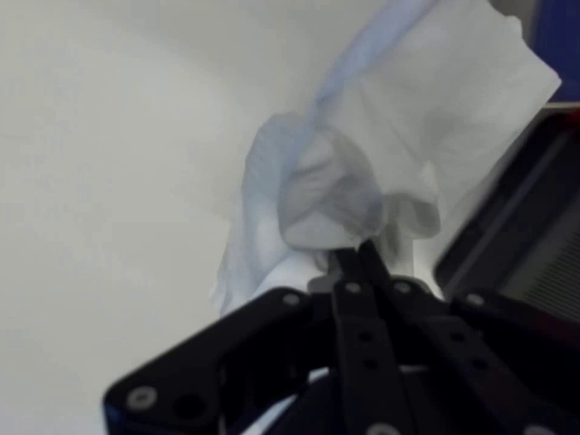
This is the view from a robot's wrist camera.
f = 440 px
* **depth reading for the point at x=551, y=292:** 0.25 metres
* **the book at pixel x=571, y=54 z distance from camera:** 0.19 metres
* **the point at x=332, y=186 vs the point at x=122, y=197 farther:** The point at x=122, y=197
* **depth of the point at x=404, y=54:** 0.14 metres
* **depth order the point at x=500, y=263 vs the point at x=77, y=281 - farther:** The point at x=77, y=281
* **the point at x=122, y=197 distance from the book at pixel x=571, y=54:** 0.26 metres
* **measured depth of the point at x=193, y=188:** 0.29 metres
